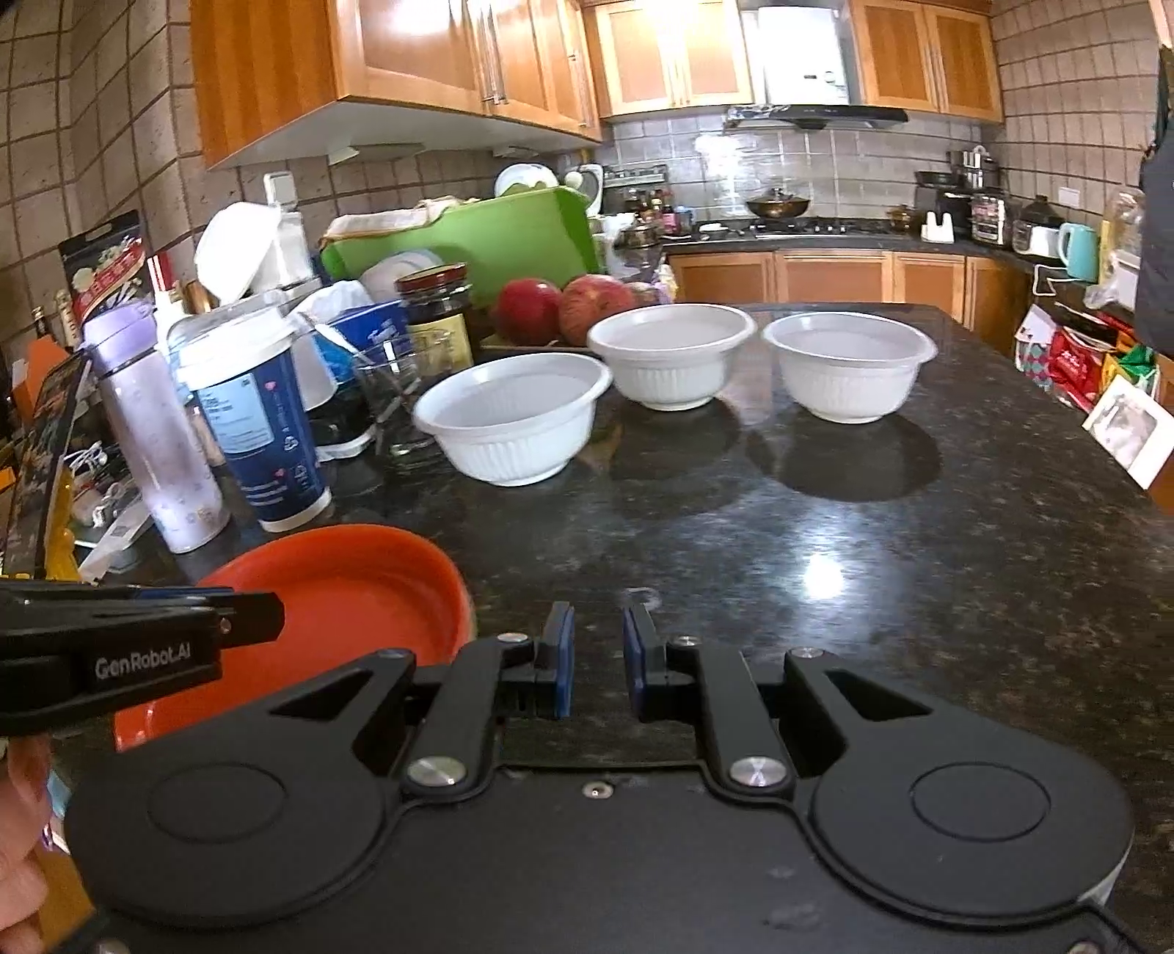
**Question:** Does the white bowl at (532, 432) measure wider than 23 centimeters across? (Y/N)
**Answer:** N.

**Question:** How far is the orange plate from where the picture was taken, in centimeters? Tell me briefly.
**Answer:** Roughly 27.9 centimeters from the viewpoint.

**Question:** Measure the straight-line distance from the orange plate at (356, 588) to the white bowl at (532, 432). Use centimeters. Tell me briefly.
**Answer:** I get 13.6 centimeters.

